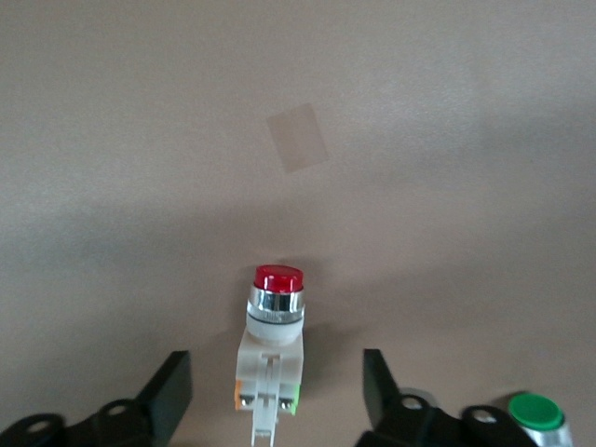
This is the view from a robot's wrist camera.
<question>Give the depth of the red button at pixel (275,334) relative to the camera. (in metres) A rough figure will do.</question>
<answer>Its depth is about 0.17m.</answer>
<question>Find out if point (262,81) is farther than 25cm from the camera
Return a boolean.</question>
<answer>false</answer>
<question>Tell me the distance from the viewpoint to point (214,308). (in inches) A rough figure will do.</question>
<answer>It's roughly 8in from the lens.</answer>
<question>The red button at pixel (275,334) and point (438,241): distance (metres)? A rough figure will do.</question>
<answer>Around 0.10m.</answer>
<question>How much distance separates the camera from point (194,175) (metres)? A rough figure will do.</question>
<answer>0.18m from the camera.</answer>
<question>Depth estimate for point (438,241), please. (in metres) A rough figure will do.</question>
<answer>It's 0.19m away.</answer>
